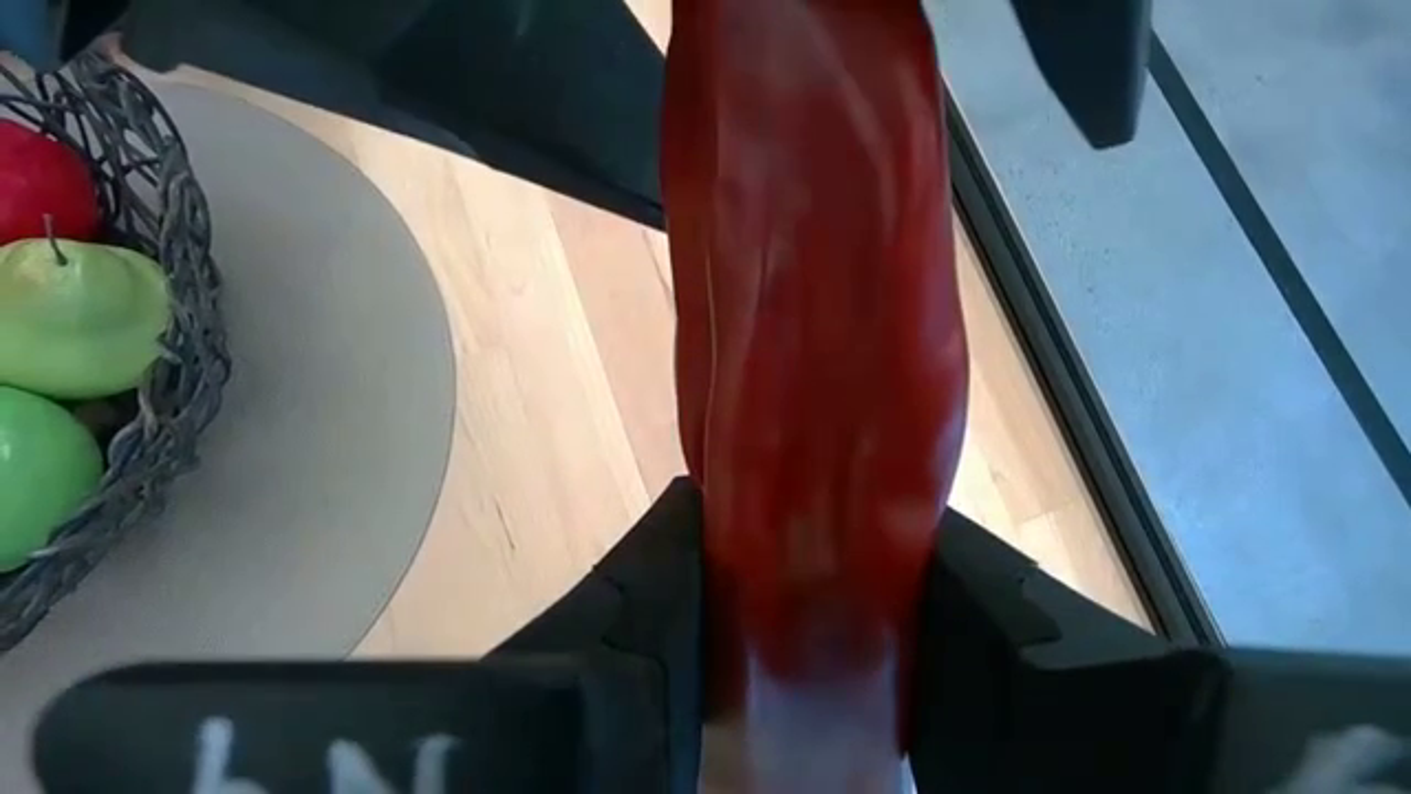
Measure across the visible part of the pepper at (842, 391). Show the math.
True size ≈ 3.4 cm
Opposite edges: (680, 403), (966, 382)
Size in the image = √((966 - 680)² + (403 - 382)²) = 287 px
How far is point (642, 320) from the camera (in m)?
0.398
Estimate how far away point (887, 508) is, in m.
0.078
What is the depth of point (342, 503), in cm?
35.1
